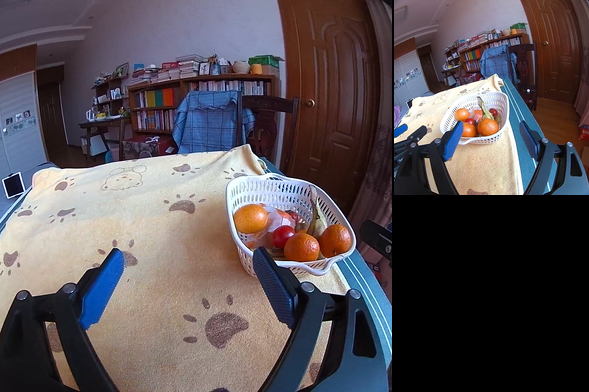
The camera depth at the yellow paw-print towel near (142, 217) is 0.30 metres.
Measured from the camera, the spot at (100, 95) is 2.36 metres away.
From the lens, the spot at (140, 62) is about 1.80 metres away.
The straight-line distance between the spot at (56, 153) and the yellow paw-print towel near (142, 217) is 4.67 metres.
